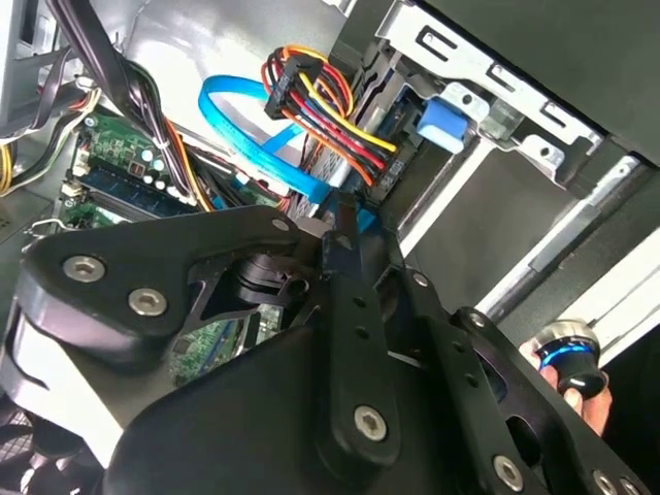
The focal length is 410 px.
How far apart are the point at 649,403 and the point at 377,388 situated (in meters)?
0.720

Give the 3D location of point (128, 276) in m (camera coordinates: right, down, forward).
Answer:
(-0.035, 0.005, 0.071)

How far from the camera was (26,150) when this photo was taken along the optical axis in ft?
1.001

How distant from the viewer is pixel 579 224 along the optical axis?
15.0 centimetres

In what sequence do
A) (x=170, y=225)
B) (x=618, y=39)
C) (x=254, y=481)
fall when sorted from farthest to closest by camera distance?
(x=618, y=39) > (x=170, y=225) > (x=254, y=481)

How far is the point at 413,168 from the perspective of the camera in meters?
0.156

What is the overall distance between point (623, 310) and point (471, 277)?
27.7 centimetres

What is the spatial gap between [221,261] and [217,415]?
3.8 centimetres

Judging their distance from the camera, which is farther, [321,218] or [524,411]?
[321,218]

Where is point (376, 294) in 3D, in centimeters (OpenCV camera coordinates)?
(1.1, 1.1, 9.6)

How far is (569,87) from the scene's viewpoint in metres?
0.121

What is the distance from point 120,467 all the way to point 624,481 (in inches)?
3.62

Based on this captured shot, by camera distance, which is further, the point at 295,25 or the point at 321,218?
the point at 295,25

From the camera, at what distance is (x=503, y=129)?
148mm

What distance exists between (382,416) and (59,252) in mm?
60

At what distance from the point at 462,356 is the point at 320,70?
0.112 metres

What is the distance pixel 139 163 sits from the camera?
29.5cm

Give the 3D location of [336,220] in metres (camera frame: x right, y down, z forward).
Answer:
(0.003, -0.008, 0.130)

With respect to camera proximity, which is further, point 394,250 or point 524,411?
point 394,250

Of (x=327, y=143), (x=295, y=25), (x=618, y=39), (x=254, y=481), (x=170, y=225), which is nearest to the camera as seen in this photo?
(x=254, y=481)

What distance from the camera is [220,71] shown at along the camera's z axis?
11.13 inches

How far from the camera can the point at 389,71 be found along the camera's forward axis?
6.85 inches

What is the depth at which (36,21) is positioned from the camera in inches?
10.08
